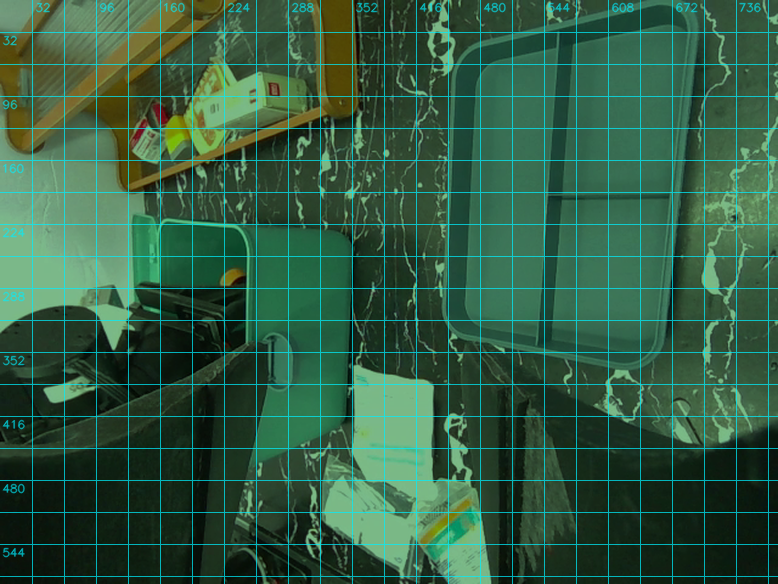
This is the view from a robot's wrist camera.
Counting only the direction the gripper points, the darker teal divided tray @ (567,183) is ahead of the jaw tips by 18.8 cm.
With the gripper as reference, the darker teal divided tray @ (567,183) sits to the right.
